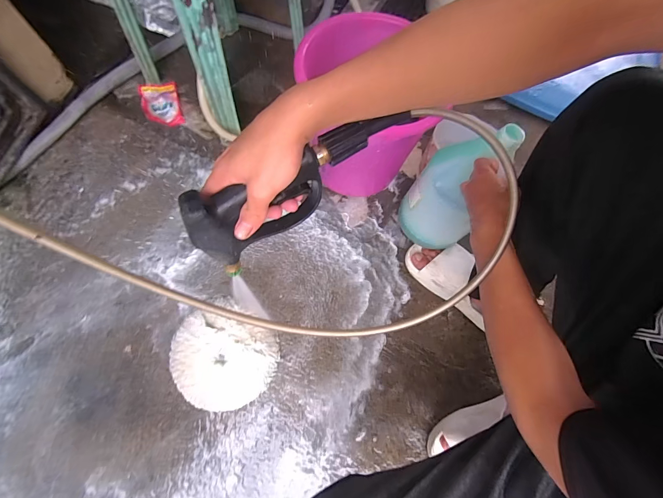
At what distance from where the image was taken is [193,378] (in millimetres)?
651

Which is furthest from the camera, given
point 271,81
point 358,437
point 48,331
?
point 271,81

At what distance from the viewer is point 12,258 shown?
771mm

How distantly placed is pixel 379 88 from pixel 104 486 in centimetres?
85.2

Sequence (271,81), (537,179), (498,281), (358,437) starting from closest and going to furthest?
(498,281) → (537,179) → (358,437) → (271,81)

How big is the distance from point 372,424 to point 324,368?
0.147 meters

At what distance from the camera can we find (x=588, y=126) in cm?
33.6

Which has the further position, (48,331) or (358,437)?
(48,331)

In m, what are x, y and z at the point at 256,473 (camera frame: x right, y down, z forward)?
(-0.148, 0.440, 0.633)

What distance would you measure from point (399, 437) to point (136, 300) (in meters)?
0.633

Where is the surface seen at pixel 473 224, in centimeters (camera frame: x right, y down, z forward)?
(19.3, -3.4, 43.8)

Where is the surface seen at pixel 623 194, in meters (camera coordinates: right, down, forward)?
(0.307, -0.058, 0.338)

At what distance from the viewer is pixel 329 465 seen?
63.1 cm

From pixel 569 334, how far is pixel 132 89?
1085 mm

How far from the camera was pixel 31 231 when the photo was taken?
247 mm

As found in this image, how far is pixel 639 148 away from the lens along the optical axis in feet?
1.050

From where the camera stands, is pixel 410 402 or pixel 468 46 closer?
pixel 468 46

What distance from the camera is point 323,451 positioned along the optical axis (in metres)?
0.641

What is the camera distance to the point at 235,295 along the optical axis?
708 millimetres

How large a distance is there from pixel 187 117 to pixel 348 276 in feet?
1.983

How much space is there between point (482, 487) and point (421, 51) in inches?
16.55

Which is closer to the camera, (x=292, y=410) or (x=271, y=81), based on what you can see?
(x=292, y=410)

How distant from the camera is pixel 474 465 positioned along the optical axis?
35.7 centimetres
